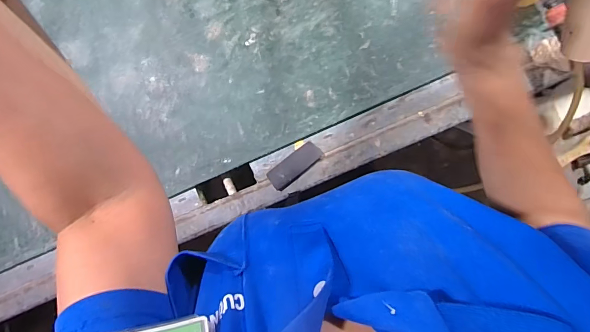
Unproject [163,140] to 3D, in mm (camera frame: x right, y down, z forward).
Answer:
(-238, -46, 665)

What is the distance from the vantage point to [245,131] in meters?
0.656

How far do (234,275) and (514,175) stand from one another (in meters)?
0.269

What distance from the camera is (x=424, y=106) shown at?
0.630m

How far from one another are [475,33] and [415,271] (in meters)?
0.168

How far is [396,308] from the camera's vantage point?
0.199 m

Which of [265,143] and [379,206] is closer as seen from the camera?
[379,206]

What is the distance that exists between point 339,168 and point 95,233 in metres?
0.451

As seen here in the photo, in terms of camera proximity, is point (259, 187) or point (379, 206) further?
point (259, 187)

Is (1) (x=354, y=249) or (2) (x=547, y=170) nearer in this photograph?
(1) (x=354, y=249)

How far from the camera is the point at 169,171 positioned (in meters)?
0.665

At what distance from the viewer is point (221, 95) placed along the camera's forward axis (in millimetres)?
656

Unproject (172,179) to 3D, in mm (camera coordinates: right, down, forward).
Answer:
(-222, 25, 668)

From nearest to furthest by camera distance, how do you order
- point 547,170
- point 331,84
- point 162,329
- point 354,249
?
point 162,329 → point 354,249 → point 547,170 → point 331,84

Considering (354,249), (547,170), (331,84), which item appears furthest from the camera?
(331,84)

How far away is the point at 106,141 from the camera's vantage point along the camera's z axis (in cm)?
26.7

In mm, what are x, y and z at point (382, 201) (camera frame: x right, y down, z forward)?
(67, 27, 282)

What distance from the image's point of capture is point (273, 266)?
256 mm

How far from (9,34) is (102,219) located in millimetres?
131

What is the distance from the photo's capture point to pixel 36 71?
0.767 feet

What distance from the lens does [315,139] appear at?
2.136 ft

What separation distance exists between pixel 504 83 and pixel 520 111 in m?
0.034

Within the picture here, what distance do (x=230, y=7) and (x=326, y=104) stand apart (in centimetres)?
24.1
